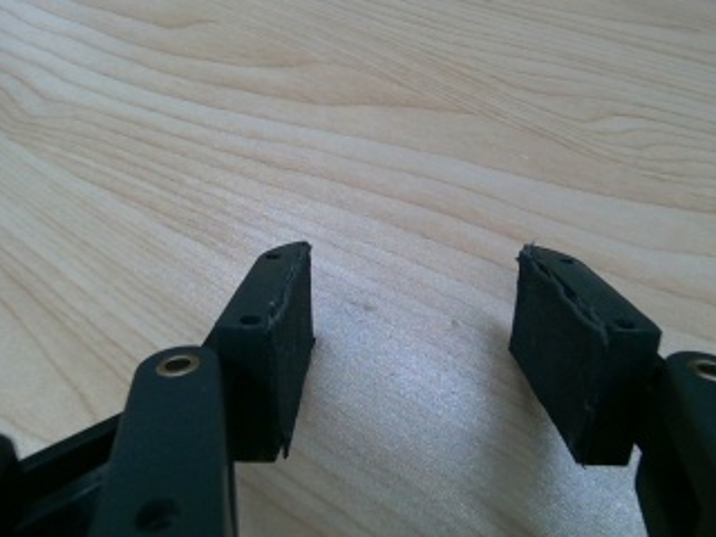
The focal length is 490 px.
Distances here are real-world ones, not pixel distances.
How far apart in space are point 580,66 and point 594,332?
0.447 ft

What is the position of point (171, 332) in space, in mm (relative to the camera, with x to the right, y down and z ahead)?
(-42, 14, 111)

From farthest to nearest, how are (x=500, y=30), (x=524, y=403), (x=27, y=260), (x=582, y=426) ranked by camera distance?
(x=500, y=30) > (x=27, y=260) > (x=524, y=403) > (x=582, y=426)

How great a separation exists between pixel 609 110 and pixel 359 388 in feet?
0.402

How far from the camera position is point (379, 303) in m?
0.114

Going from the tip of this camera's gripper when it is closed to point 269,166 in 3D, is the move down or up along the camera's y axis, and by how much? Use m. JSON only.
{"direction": "up", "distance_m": 0.038}

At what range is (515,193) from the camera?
133 millimetres

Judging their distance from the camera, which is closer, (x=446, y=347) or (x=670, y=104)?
(x=446, y=347)

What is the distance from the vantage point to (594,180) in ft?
0.445

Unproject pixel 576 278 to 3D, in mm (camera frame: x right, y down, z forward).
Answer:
(37, 2, 80)

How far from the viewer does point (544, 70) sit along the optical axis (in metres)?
0.167

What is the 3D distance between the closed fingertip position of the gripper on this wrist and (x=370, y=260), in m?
0.017

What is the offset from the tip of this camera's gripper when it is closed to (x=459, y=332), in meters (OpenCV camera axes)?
(0.010, 0.006, -0.003)

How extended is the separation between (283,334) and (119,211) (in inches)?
3.20

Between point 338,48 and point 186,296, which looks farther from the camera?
point 338,48

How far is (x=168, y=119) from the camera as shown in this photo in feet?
0.503

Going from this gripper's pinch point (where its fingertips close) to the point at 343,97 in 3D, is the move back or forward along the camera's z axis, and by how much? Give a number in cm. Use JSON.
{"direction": "forward", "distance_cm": 4.7}

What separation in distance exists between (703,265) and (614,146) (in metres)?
0.045

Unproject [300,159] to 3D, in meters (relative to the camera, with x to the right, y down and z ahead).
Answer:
(-0.016, -0.032, 0.142)

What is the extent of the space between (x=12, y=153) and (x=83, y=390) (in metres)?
0.085

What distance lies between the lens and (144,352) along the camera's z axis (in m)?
0.108

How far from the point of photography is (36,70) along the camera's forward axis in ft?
0.556

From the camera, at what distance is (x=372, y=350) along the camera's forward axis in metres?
0.107

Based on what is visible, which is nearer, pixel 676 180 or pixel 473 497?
pixel 473 497

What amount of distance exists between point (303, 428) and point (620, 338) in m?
0.061

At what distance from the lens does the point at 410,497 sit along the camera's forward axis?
0.294 feet

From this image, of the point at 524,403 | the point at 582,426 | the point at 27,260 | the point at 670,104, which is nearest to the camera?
the point at 582,426
